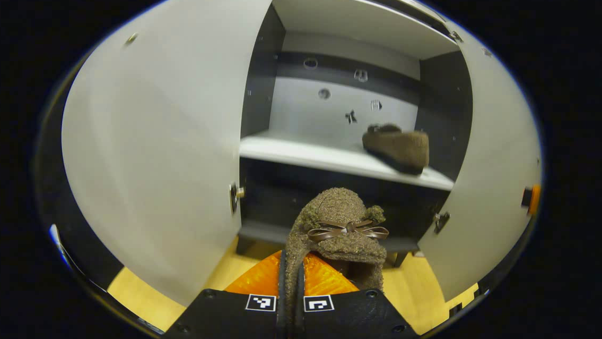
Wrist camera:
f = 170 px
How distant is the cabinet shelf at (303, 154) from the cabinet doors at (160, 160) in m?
0.217 metres
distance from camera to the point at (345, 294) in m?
0.064 metres
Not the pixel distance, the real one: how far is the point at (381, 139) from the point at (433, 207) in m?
0.221 metres
